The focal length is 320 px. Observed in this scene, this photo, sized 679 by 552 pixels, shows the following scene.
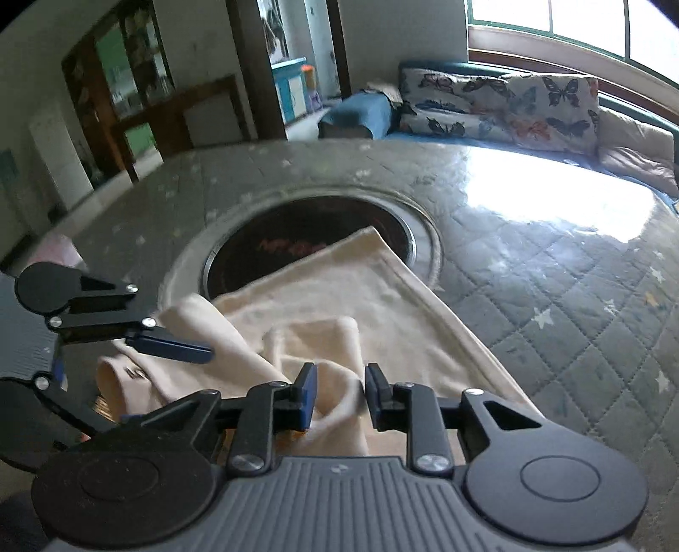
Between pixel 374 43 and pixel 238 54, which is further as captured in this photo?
pixel 238 54

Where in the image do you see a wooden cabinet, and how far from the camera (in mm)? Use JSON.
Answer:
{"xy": [127, 85], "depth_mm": 3158}

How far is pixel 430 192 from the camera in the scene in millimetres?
394

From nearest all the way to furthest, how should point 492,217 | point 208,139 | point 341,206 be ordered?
point 492,217 < point 341,206 < point 208,139

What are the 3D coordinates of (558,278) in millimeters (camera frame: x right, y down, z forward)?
(218, -16, 259)

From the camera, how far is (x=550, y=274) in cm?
26.4

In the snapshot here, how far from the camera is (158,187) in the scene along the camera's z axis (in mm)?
594

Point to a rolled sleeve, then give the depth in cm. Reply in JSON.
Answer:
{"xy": [123, 381], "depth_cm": 17.0}

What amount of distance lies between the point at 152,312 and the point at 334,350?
0.220m

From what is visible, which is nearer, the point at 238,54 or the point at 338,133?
the point at 338,133

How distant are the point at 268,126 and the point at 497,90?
1.802 m

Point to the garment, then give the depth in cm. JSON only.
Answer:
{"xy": [339, 340], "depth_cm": 23.6}

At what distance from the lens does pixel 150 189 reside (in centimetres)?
59.9

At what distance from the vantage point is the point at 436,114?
1.375 meters

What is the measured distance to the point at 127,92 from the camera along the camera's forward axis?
10.517 ft

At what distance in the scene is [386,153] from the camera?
1.657ft

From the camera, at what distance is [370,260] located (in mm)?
315

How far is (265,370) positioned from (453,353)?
0.452ft

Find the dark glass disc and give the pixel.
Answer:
(296, 237)

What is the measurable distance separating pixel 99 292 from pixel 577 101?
6.440ft

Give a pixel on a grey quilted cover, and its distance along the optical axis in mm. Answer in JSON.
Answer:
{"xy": [551, 306], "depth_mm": 239}

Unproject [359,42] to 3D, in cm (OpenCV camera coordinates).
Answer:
(12.7, -160.0, 152.7)
